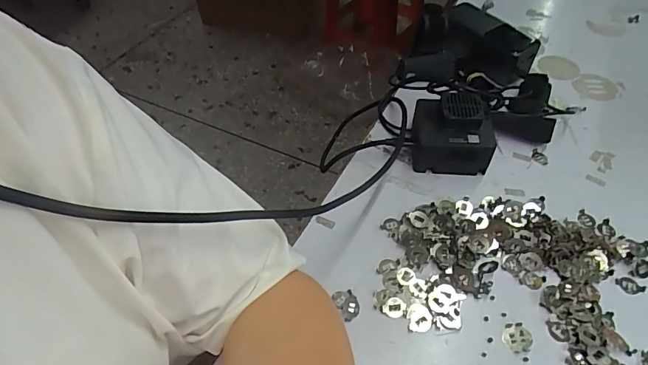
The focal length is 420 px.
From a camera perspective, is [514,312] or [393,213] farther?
[393,213]

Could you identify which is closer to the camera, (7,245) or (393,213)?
(7,245)

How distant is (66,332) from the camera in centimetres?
17.8

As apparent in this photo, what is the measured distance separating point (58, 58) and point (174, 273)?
4.61 inches

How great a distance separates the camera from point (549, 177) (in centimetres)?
44.5

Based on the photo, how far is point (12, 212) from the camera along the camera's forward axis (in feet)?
0.53

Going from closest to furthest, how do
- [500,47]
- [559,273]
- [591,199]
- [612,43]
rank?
[559,273], [591,199], [500,47], [612,43]

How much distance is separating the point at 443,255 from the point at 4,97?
13.06 inches

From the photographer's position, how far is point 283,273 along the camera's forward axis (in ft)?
0.88

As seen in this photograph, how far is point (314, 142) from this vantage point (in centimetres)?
162.0

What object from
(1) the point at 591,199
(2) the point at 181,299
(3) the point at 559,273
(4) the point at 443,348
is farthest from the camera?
(1) the point at 591,199

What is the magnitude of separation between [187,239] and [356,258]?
195 millimetres

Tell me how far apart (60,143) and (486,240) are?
13.56 inches

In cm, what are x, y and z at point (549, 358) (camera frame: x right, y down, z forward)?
(17.6, 13.7, 32.8)

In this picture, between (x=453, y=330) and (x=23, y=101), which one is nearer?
(x=23, y=101)

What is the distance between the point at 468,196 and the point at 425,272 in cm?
10.0

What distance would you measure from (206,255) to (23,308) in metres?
0.09

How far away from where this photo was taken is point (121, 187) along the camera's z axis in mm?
196

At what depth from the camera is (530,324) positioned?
344 millimetres

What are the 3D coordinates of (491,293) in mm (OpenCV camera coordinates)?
(143, 95, 360)

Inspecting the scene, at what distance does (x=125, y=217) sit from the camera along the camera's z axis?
0.625ft

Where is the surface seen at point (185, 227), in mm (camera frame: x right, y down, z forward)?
(-74, 24, 224)

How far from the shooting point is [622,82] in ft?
1.81
